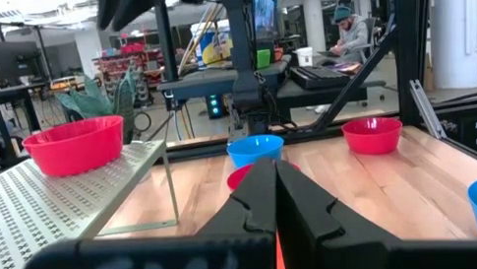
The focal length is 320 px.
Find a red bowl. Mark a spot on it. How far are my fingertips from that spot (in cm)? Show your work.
Where the fingertips would meet: at (278, 174), depth ≈ 11.0 cm
Red bowl: at (365, 137), depth ≈ 70.7 cm
Forward = object depth − fingertip depth = 70.7 − 11.0 = 59.7 cm
Right of the fingertips ≈ 24.9 cm
Down from the fingertips ≈ 2.3 cm
Distance = √(forward² + right² + down²) = √(59.7² + 24.9² + 2.3²) = 64.7 cm
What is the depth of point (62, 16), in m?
4.44
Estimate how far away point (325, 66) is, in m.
1.63
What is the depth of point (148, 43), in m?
4.43
